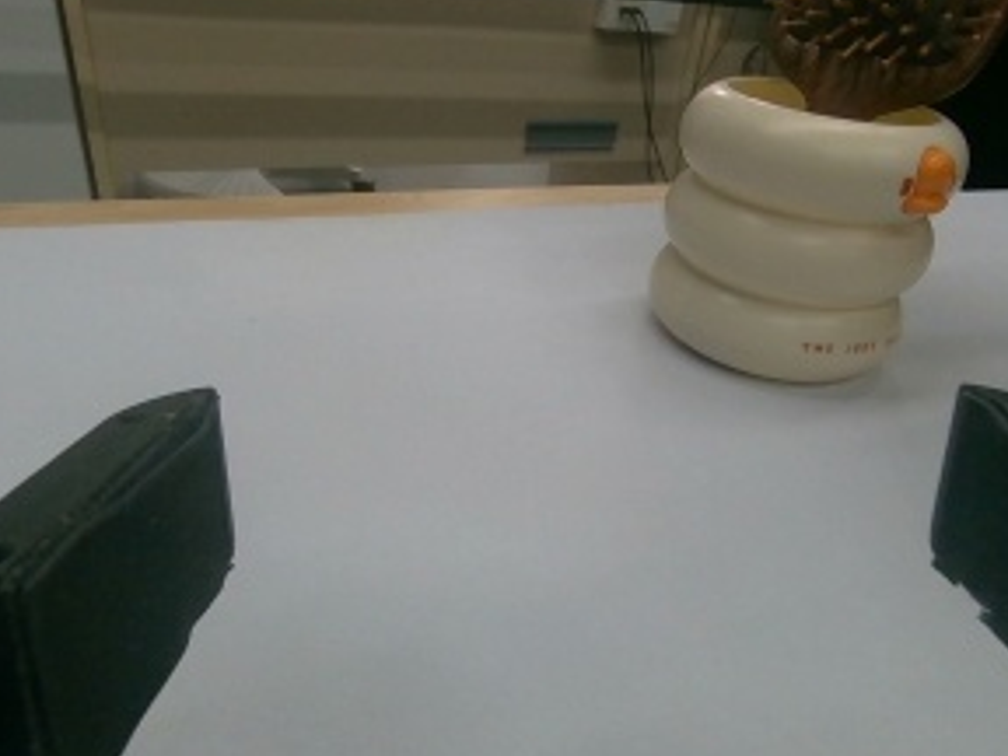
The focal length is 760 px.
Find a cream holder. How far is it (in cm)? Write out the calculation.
Pixel: (803, 201)
Edges: (665, 205), (928, 260)
Span in the image = sqrt((928 - 665)^2 + (260 - 205)^2) = 269 px
True span: about 9.8 cm
Depth = focal length * true span / span in the image = 760 * 9.8 / 269 = 27.7 cm
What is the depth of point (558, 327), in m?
0.320
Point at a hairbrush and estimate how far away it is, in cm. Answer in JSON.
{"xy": [890, 19], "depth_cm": 26.4}
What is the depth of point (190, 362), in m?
0.269
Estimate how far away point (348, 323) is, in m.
0.304
